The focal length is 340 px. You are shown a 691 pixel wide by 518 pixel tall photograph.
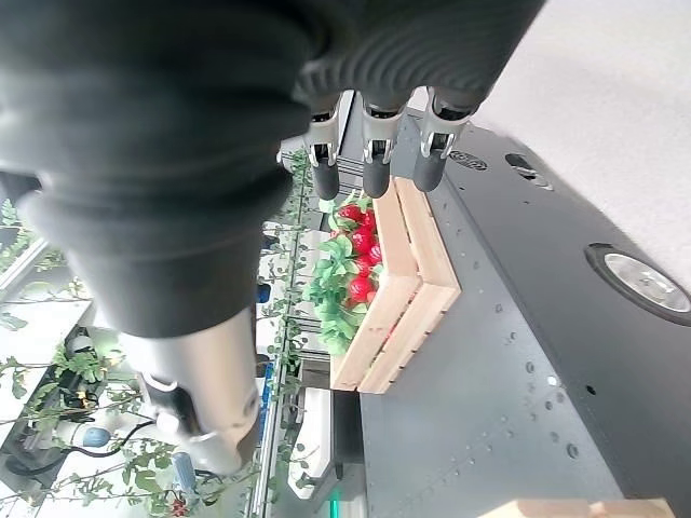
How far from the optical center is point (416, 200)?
31.65 inches

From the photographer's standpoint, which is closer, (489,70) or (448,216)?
(489,70)

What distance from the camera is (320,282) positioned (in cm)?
88.8

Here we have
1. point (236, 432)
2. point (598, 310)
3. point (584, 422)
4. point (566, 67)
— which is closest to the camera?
point (236, 432)

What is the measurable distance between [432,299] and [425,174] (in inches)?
18.62

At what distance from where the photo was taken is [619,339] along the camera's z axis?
0.441m

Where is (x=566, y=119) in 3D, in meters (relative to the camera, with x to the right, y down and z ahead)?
(0.645, -0.427, 0.937)

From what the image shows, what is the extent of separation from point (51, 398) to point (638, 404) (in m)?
1.722

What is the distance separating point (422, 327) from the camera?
67.9 centimetres

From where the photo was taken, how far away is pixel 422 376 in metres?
0.690

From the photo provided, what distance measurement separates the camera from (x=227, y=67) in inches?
1.89

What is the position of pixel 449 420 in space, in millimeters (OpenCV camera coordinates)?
(197, 237, 563)

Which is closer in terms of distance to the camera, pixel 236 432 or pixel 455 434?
pixel 236 432

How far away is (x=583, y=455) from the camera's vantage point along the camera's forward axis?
0.320 m

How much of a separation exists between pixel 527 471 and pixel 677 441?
144 millimetres

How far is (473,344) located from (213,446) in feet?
1.723

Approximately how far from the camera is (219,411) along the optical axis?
0.230 ft

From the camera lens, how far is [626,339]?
0.446 meters

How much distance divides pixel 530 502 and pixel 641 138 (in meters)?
0.839

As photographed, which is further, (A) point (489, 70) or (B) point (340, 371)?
(B) point (340, 371)

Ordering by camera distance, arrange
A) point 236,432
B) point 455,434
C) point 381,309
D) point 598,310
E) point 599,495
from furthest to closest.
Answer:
point 381,309 > point 455,434 > point 598,310 > point 599,495 > point 236,432

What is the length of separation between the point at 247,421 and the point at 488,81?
10.4 centimetres

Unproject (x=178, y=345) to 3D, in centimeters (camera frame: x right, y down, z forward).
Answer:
(-2.7, 1.2, 6.0)
